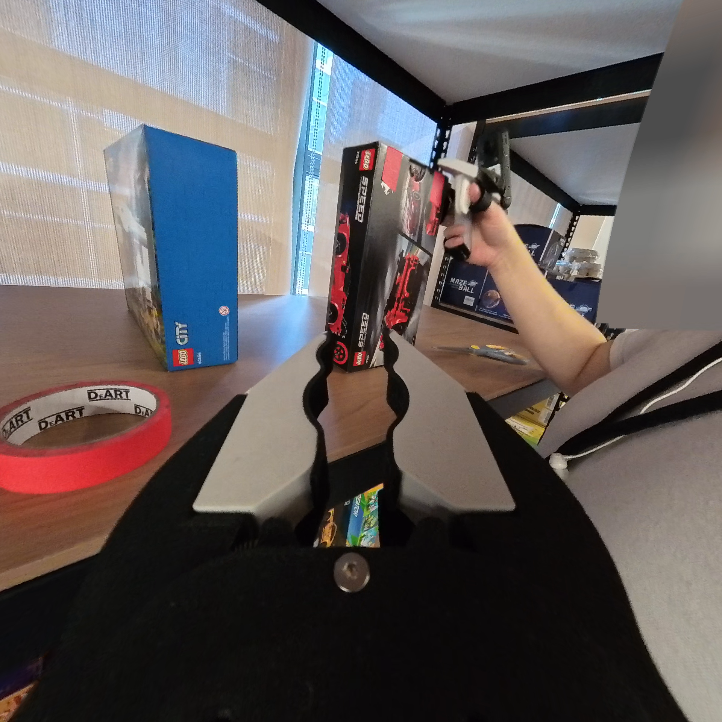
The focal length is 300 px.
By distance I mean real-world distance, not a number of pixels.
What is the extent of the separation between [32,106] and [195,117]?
23.0 cm

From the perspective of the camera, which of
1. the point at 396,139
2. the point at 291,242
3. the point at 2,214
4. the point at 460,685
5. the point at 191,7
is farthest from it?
the point at 396,139

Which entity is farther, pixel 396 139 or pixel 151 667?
pixel 396 139

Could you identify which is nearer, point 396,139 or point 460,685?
point 460,685

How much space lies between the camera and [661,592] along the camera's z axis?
0.477ft

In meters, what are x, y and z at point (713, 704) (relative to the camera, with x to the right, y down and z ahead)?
(0.138, 0.134, 0.119)

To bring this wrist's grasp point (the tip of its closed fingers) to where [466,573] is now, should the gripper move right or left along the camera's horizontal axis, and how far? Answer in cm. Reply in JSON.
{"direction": "right", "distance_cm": 1.8}

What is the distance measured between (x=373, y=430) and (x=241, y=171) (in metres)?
0.660

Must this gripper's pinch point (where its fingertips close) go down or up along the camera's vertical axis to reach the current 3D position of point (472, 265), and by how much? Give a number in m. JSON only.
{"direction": "up", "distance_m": 0.338}

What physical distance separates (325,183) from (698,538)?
34.60 inches

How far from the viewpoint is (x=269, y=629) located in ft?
0.144

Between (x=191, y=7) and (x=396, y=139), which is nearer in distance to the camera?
(x=191, y=7)

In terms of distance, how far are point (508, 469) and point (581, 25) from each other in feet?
2.864

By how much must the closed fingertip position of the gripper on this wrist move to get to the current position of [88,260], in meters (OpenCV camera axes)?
(-0.495, -0.169, 0.398)

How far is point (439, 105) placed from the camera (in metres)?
0.898

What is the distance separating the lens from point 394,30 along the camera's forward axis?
2.126 feet

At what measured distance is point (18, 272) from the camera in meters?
0.504

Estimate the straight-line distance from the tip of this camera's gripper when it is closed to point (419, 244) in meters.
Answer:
0.298

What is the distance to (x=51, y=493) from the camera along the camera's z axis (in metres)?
0.171

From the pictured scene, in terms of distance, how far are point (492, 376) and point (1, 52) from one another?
84.4 cm

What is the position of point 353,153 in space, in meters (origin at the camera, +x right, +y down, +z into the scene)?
(-0.008, -0.224, 0.328)

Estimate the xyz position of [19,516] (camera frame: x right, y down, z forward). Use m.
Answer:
(-0.177, 0.080, 0.156)

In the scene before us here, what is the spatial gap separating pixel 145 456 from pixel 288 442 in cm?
18.1

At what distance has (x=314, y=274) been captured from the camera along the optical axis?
2.831ft

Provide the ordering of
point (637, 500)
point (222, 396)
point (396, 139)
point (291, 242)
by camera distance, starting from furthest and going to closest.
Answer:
1. point (396, 139)
2. point (291, 242)
3. point (222, 396)
4. point (637, 500)

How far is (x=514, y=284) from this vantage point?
19.59 inches

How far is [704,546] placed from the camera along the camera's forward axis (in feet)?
0.470
